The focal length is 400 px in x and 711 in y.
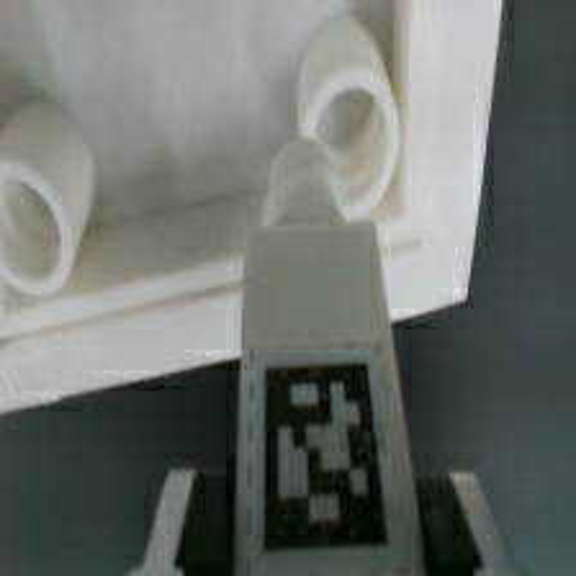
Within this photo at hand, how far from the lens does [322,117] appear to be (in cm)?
16.2

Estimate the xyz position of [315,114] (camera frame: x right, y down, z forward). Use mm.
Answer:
(7, -31, 133)

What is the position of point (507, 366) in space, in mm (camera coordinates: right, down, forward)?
(117, 25, 222)

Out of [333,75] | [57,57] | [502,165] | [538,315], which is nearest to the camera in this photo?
[333,75]

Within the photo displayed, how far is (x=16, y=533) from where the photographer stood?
0.258 meters

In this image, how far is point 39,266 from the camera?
0.503 ft

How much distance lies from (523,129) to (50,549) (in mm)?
303

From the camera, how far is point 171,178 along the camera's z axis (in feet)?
0.555

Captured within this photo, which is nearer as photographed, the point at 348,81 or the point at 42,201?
the point at 348,81

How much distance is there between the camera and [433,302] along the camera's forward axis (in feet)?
0.548

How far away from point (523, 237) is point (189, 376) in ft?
0.553

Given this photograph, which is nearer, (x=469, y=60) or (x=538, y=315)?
(x=469, y=60)

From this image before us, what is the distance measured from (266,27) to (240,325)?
0.066 meters

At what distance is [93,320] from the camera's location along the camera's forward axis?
161mm

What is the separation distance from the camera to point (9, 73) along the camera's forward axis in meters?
0.151

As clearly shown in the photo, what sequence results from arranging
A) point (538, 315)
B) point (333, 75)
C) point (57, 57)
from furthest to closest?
point (538, 315)
point (57, 57)
point (333, 75)

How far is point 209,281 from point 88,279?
48 millimetres

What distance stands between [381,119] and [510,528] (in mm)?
223

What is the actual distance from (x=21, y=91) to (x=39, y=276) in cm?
4.0

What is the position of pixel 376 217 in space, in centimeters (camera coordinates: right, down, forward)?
(3.2, -1.4, 15.2)

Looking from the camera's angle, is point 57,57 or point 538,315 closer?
point 57,57

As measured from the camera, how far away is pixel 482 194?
0.181m

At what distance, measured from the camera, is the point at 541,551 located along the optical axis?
293mm
